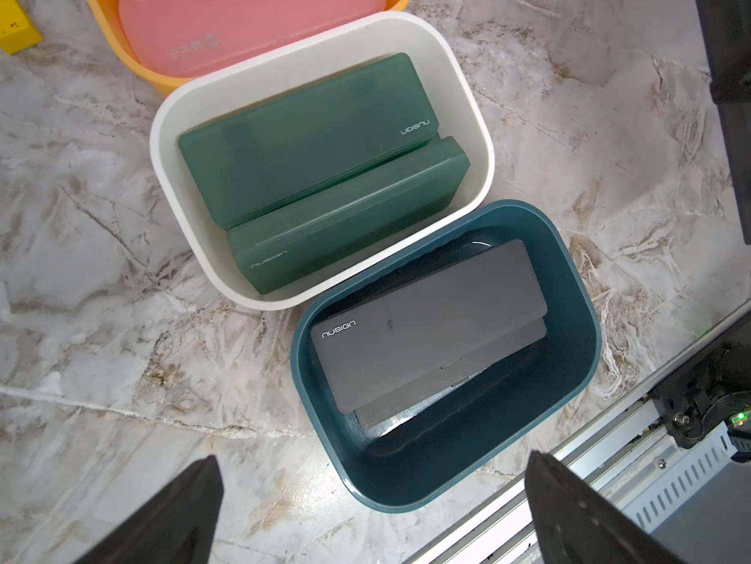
whats the distance to the dark blue storage box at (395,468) from the gripper fingers
I need it in millimeters. Don't use digits.
Answer: Two hundred millimetres
Does the TCP fall short of the small yellow block at (8,24) after 400 millimetres along its heading?
Answer: No
Should the end effector go left or right so it's aligned with the small yellow block at (8,24)?
Answer: Left
How much do I need to move up or down, in my own frame, to center the gripper on the small yellow block at (8,24) (millimeters)? Don't use digits.
Answer: Up: one hundred fifty-three millimetres
